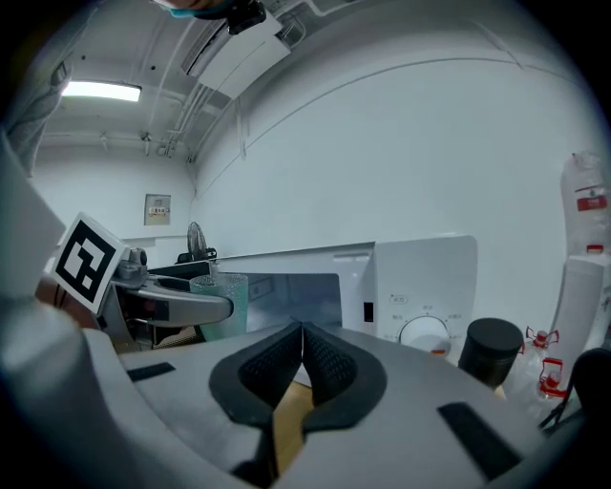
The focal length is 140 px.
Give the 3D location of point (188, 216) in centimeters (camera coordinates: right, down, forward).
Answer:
(-208.4, -57.4, 213.2)

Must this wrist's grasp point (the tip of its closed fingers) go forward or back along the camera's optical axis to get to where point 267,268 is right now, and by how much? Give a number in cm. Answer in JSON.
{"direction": "forward", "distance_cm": 9.8}

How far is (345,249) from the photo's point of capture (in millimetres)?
146

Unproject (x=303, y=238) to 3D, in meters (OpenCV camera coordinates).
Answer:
(-0.017, -0.067, 0.946)

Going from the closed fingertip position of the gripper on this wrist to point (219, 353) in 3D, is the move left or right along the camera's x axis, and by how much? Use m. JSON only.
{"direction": "left", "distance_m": 0.037}

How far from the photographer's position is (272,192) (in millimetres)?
1067

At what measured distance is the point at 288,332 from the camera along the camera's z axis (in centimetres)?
8.8

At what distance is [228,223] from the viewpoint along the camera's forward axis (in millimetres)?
1466

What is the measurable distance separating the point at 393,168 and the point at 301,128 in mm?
731

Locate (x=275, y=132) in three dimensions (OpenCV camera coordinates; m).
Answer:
(-0.257, -0.990, 1.022)

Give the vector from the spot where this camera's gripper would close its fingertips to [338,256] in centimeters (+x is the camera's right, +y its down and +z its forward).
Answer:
(4.2, -4.5, 4.4)

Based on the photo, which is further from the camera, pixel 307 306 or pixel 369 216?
pixel 369 216

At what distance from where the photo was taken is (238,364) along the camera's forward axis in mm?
52

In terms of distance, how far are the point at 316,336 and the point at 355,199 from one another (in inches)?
30.45

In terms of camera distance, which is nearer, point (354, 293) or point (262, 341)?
point (262, 341)

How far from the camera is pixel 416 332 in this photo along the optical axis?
0.083m

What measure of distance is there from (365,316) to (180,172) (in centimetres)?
329.5

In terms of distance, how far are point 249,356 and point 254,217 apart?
1267 millimetres

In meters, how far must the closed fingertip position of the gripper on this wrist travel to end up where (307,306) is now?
0.379

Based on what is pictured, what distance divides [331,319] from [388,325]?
0.294 m

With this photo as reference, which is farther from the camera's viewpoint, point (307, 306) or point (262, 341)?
point (307, 306)

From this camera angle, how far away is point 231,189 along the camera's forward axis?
1.410 meters

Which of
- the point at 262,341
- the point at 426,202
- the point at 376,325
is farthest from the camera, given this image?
the point at 426,202

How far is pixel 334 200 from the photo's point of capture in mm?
802

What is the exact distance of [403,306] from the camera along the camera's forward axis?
0.310 feet

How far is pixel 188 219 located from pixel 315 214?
8.197ft

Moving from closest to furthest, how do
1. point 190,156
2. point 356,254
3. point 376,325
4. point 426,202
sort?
point 376,325, point 356,254, point 426,202, point 190,156
